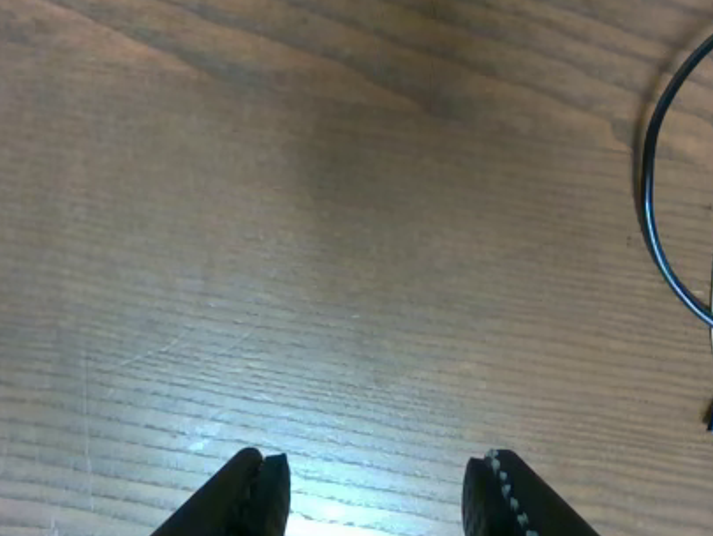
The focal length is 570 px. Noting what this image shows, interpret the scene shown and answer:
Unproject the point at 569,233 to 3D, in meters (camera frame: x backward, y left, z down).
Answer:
(-0.232, -0.087, -0.014)

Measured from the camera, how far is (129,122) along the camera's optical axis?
0.220m

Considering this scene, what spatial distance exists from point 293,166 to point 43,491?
0.516 ft

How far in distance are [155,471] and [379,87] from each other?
0.569 ft

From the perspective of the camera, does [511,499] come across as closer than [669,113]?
Yes

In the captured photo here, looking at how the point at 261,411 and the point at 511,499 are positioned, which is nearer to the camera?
the point at 511,499

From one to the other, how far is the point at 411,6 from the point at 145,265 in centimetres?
14.4

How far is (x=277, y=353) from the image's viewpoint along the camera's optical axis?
0.225 metres

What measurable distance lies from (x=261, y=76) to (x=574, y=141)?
128 mm

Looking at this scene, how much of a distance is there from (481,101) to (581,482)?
0.163m

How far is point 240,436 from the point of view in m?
0.225

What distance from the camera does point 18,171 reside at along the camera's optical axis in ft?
0.714

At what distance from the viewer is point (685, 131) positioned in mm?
234

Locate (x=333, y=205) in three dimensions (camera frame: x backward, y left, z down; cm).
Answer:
(-22.5, 0.9, -2.4)

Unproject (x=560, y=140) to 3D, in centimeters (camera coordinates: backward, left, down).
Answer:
(-23.1, -8.3, -5.2)

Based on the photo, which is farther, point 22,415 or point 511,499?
point 22,415

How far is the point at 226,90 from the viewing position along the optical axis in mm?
222

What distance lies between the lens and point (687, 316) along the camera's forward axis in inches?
9.28

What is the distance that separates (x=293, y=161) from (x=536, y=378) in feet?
0.431

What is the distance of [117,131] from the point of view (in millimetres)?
220

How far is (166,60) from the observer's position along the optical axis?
22.0cm
